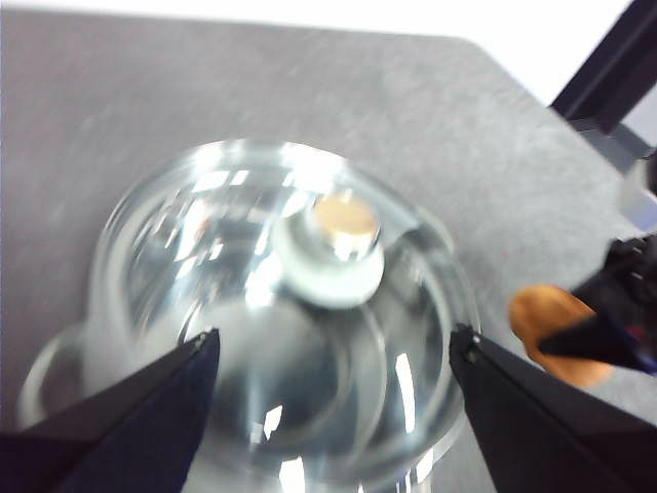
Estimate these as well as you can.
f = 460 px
Depth estimate for the lid near (336, 397), please.
(A) 61.1 cm (B) 37.0 cm
Answer: B
vertical offset, wrist-cam image, gripper line to the lid near (336, 397)
(A) down 17.0 cm (B) up 17.0 cm
Answer: A
